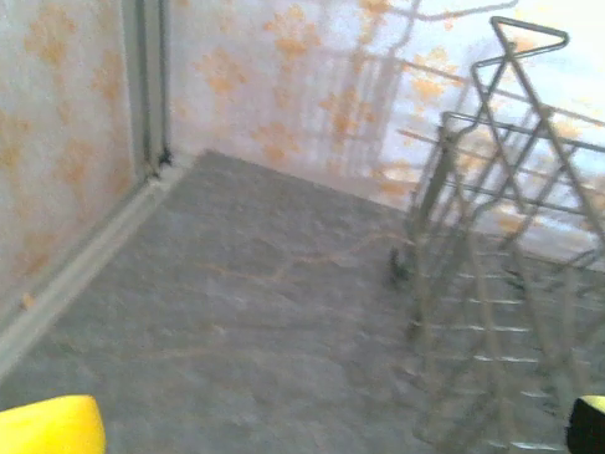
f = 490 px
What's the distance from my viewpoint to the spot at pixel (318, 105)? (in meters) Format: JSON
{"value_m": 0.523}
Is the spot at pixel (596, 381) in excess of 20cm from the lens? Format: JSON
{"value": true}
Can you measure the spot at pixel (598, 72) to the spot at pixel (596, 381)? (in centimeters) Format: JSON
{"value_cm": 27.8}
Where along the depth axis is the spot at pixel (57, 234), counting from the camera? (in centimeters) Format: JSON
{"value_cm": 49.1}
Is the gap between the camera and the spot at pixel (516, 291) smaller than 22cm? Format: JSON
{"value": false}
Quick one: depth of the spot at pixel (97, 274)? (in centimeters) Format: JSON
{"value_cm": 42.8}
